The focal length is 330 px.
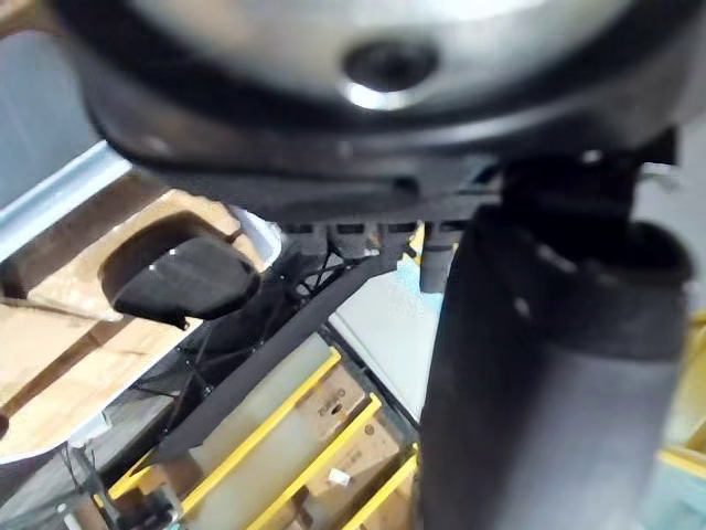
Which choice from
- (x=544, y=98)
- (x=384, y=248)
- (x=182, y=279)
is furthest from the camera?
(x=182, y=279)

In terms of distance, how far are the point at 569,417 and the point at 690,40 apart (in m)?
0.052

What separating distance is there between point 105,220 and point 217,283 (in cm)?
18.0

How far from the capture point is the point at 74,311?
391 millimetres

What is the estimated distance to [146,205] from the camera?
370mm

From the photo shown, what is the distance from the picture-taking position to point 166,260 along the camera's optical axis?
1.275ft

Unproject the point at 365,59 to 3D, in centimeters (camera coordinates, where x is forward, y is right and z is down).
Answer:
(4.5, 0.0, -3.0)

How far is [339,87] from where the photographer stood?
0.047 m

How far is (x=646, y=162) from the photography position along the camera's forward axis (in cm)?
5.1

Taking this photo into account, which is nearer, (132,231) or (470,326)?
(470,326)

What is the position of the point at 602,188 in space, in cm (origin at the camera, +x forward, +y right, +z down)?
(4.9, 3.5, -1.4)

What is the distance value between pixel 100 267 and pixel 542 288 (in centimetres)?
46.6

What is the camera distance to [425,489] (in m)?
0.068

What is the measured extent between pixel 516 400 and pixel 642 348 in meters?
0.017

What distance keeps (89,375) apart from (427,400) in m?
0.638

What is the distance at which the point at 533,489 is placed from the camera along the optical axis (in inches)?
1.94

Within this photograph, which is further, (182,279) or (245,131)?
(182,279)

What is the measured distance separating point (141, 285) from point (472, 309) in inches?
17.43

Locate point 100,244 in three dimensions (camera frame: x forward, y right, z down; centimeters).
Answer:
(35.8, -28.9, -4.1)

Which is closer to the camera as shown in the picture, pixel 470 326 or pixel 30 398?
pixel 470 326

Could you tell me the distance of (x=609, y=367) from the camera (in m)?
0.042

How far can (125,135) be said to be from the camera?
0.051 meters

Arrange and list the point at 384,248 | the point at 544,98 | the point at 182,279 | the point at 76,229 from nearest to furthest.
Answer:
the point at 544,98 → the point at 384,248 → the point at 76,229 → the point at 182,279
